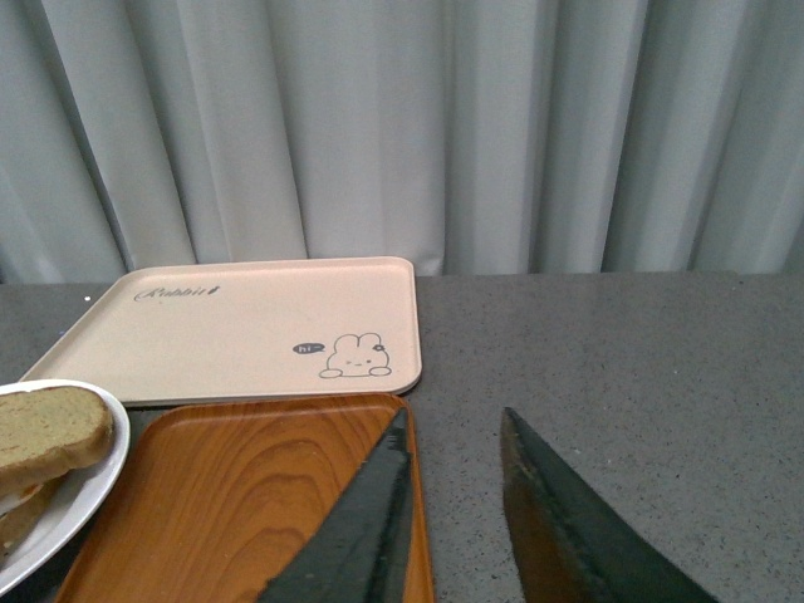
what's the side-to-side gap from the fingers to the plate @ (x=84, y=489)
[cm] Leave out the unit. Count right as positive.
-23.2
In this picture, how far from the camera is the plate @ (x=84, y=489)? [cm] Leave out the unit.
34.8
Does the robot need to move its hand up or down, as its camera sees things, to point at the plate @ (x=84, y=489)?
down
